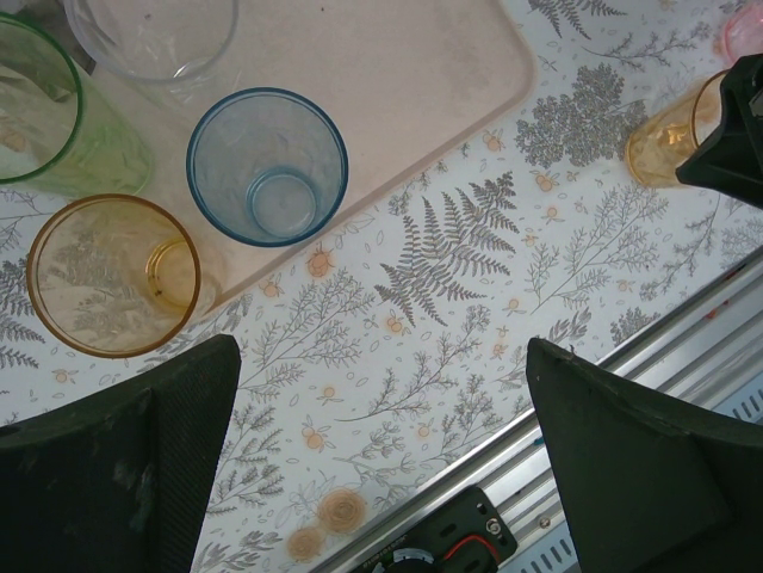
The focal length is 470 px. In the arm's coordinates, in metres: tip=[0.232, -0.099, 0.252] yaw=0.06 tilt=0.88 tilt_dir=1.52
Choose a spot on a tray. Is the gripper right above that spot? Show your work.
Tray: at (405, 72)
Going straight down, the gripper lands at: (346, 310)
Error right in the image ≈ 0.049 m
Error up in the image ≈ 0.200 m
Image right, in the arm's axes = (cos(yaw), sin(yaw)) = (cos(0.06), sin(0.06)) = (0.998, 0.060)
Image up, in the arm's axes = (-sin(yaw), cos(yaw)) = (-0.060, 0.998)
Move = error right * image right + error up * image up = 0.049 * (0.998, 0.060) + 0.200 * (-0.060, 0.998) = (0.037, 0.203) m
Goal = tip + move = (0.232, -0.099) + (0.037, 0.203) = (0.269, 0.104) m
Distance to move = sqrt(0.037^2 + 0.203^2) = 0.206 m
Lined up (within 0.02 m)? 0.206 >= 0.02, so no
